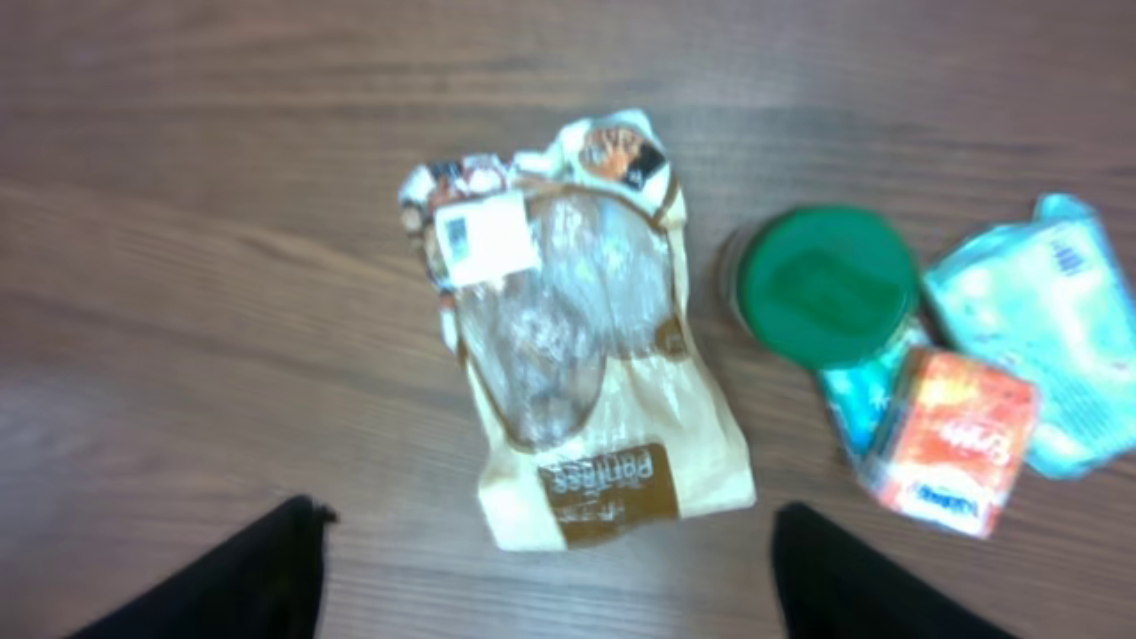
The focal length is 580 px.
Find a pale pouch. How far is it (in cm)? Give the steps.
Position in the image: (645, 462)
Endpoints: (528, 153), (630, 528)
Size in the image = √((630 - 528)² + (528 - 153)²) = 389 px
True size ≈ 20.8 cm
Distance = focal length · true size / size in the image = 580 · 20.8 / 389 = 31.0 cm
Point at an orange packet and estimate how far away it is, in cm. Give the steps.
Position in the image: (948, 455)
Endpoints: (924, 519), (983, 363)
Size in the image = √((983 - 924)² + (519 - 363)²) = 167 px
True size ≈ 7.7 cm
Distance = focal length · true size / size in the image = 580 · 7.7 / 167 = 26.7 cm
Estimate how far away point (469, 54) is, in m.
0.312
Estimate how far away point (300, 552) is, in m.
0.081
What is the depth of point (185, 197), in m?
0.346
